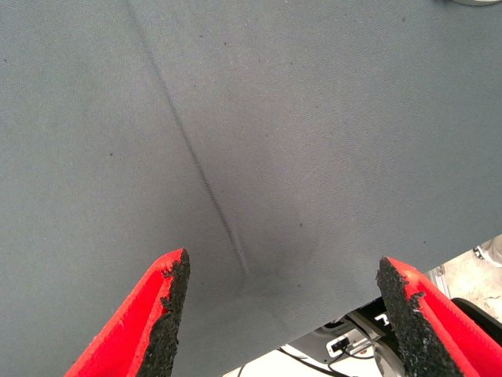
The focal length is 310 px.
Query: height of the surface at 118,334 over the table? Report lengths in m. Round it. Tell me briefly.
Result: The surface at 118,334 is 0.13 meters above the table.
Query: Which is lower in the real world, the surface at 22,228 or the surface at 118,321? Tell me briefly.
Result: Of the surface at 22,228 and the surface at 118,321, the surface at 22,228 is lower.
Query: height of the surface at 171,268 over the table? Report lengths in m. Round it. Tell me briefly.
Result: Relative to the table, the height of the surface at 171,268 is 0.11 meters.
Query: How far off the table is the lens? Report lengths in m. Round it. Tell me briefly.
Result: The lens's height over the table is 0.20 meters.
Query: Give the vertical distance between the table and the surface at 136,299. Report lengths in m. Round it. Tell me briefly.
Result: Relative to the table, the height of the surface at 136,299 is 0.12 meters.
